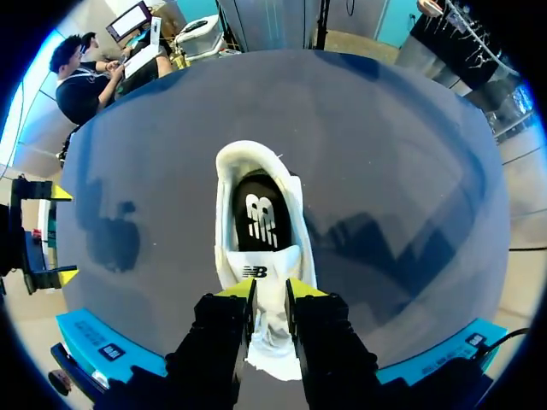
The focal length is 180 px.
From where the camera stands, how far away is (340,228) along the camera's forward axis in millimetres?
225

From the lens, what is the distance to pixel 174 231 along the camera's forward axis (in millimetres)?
246

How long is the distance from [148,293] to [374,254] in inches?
14.61

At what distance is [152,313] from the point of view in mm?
233

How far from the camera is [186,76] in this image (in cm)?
28.9

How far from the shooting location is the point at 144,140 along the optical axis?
0.908ft

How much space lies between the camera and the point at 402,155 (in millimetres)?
228

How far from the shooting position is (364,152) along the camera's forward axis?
23.4 cm

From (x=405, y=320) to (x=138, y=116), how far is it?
666 mm

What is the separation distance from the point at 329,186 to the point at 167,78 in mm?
446

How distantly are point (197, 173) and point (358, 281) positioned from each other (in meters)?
0.28

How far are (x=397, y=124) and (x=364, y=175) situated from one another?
134 mm

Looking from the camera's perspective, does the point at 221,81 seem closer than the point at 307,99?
No

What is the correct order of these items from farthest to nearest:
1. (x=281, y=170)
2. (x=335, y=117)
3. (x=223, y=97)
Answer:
(x=223, y=97)
(x=335, y=117)
(x=281, y=170)

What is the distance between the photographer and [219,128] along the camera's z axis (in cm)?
26.0

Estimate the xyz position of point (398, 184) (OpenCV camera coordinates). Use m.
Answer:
(0.191, -0.036, 0.223)

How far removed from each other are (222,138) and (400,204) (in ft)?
0.94

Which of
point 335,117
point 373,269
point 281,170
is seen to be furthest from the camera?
point 335,117

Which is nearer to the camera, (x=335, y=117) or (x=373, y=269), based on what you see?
(x=373, y=269)

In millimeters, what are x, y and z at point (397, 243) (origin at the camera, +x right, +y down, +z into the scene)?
(182, 51, 213)

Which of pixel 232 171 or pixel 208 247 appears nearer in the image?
pixel 232 171

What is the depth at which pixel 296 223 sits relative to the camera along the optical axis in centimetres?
13.7

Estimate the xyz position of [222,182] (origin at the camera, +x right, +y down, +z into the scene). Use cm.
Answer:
(-4.3, -2.3, 15.1)
